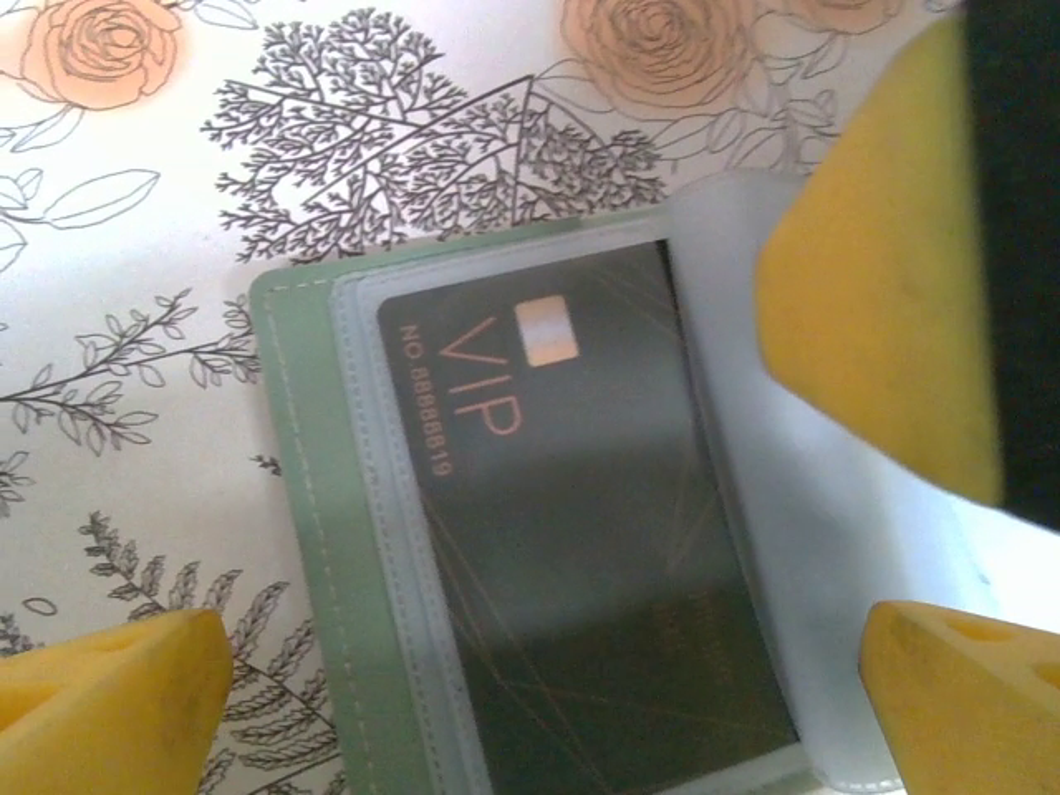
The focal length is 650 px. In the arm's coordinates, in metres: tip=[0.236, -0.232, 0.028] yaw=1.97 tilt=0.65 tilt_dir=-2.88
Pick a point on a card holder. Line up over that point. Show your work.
Card holder: pixel (307, 547)
Where the gripper would land: (543, 627)
Offset right in the image ≈ -0.037 m
Offset up in the image ≈ 0.012 m
Image right, in the arm's axes = (cos(yaw), sin(yaw)) = (cos(1.97), sin(1.97)) = (-0.389, 0.921)
Image up, in the arm's axes = (-sin(yaw), cos(yaw)) = (-0.921, -0.389)
Move = offset right × image right + offset up × image up = -0.037 × (-0.389, 0.921) + 0.012 × (-0.921, -0.389) = (0.003, -0.039) m
Goal = tip + move = (0.236, -0.232) + (0.003, -0.039) = (0.239, -0.271) m
Distance to move = √(0.003² + (-0.039)²) = 0.039 m
Lined up before moving (within 0.02 m)? 0.039 ≥ 0.02, so no
